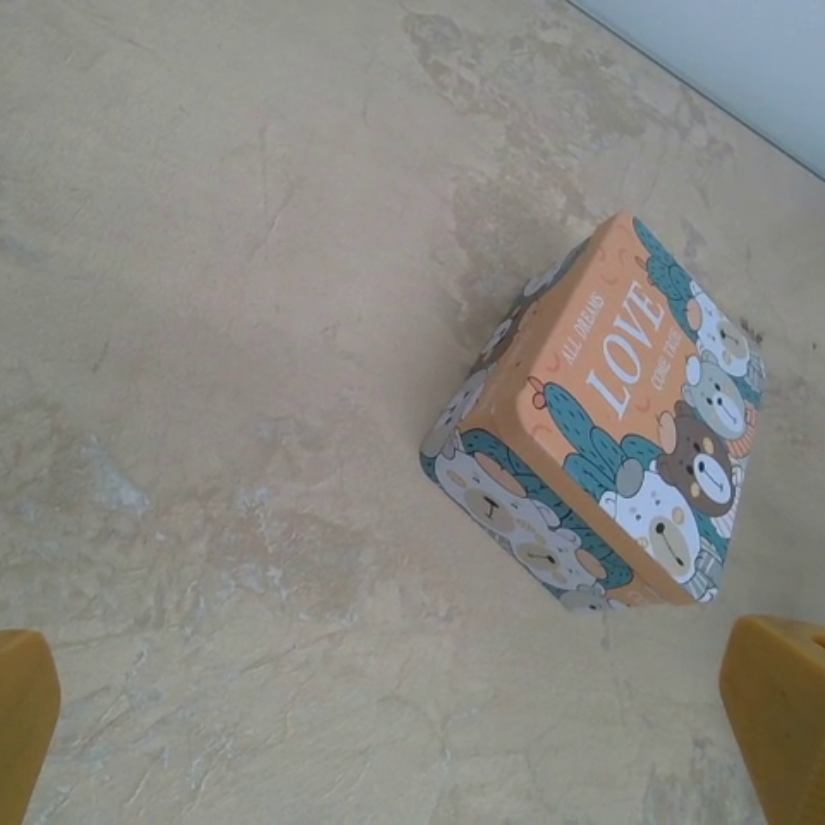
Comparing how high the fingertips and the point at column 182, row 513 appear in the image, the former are lower.
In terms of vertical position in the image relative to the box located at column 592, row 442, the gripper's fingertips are further down.
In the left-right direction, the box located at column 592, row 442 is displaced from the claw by 3 in to the right.
